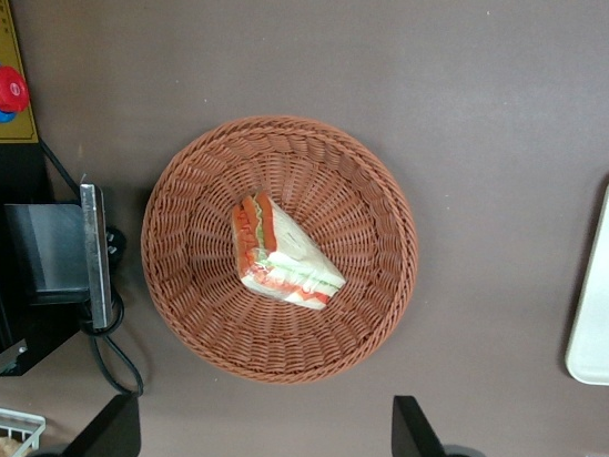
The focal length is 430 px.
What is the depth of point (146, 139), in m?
0.48
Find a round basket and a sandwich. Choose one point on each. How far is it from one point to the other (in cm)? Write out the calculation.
Round basket: at (182, 181), depth ≈ 45.5 cm
Sandwich: at (281, 254), depth ≈ 37.9 cm
Gap across the image ≈ 13.4 cm
Depth gap = 45.5 - 37.9 = 7.6 cm
Straight-line distance = √(gap across the image² + depth gap²) = √(13.4² + 7.6²) = 15.4 cm
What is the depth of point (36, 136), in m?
0.48
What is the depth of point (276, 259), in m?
0.38
